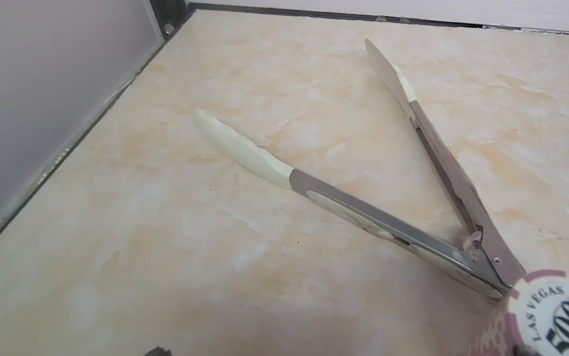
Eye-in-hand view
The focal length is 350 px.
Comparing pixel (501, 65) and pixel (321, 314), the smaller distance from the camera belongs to pixel (321, 314).
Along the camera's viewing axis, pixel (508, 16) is 37 centimeters out.
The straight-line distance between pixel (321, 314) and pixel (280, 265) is 4 centimeters.
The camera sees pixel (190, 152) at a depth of 26 centimeters.
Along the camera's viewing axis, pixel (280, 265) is 20 centimeters out.
